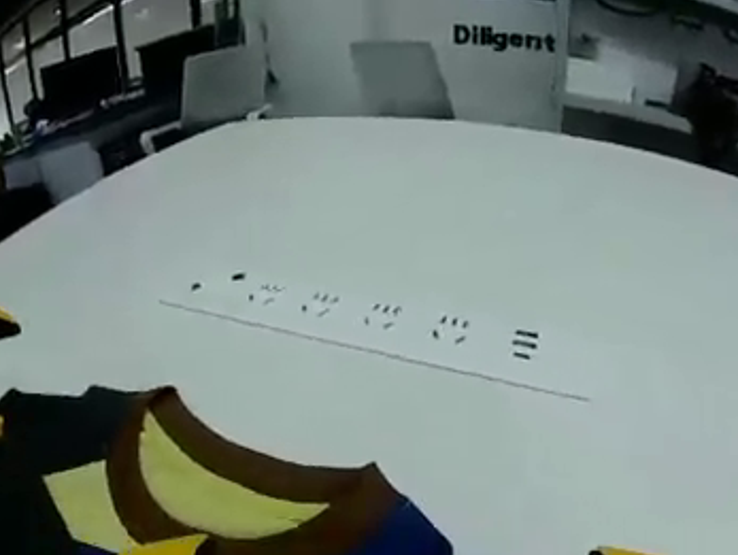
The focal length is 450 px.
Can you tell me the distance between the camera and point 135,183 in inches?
24.38

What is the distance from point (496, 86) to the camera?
2.162 meters

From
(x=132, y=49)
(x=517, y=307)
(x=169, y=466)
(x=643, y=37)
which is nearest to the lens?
(x=169, y=466)

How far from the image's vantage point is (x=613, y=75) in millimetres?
1439

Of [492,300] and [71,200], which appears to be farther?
[71,200]

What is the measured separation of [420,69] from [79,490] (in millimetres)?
1925

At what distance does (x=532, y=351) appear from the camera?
0.232 meters

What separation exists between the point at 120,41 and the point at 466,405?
457.9 cm

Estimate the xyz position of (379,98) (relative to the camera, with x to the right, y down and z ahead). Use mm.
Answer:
(36, -712, 1683)

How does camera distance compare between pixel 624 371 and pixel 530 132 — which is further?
pixel 530 132

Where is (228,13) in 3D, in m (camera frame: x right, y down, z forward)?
(-0.760, -1.458, 2.056)

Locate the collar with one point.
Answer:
(243, 526)

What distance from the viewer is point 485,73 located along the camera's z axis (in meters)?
2.152

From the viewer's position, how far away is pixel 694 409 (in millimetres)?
182

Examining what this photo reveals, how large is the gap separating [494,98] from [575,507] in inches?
93.33

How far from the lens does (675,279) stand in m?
0.291

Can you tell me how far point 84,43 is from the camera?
3464 millimetres

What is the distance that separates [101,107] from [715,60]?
3.480 m
